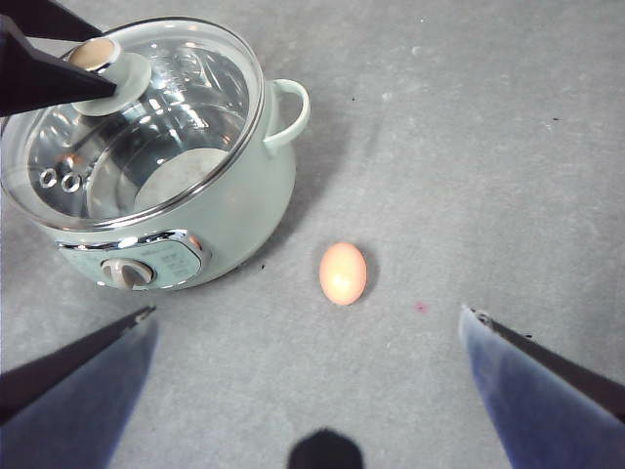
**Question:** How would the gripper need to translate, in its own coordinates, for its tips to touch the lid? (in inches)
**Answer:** 7.3 inches to the left; 0.7 inches up; 13.7 inches forward

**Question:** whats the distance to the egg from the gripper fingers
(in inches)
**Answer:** 9.9 inches

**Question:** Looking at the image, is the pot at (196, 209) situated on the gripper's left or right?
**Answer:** left

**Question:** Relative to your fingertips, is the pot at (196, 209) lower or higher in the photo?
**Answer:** higher

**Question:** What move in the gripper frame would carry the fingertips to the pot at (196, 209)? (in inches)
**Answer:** 3.7 inches to the left; 1.3 inches down; 8.2 inches forward

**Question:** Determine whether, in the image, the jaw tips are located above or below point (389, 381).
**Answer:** above

